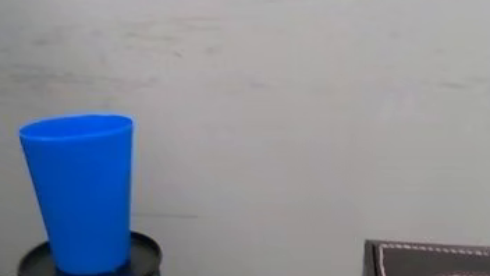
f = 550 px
How wide must the gripper open to fit around the blue cup located at (x=78, y=155) (m)?
=> about 0.050 m
longest dimension the blue cup located at (x=78, y=155)
(Unit: m)
=> about 0.093 m
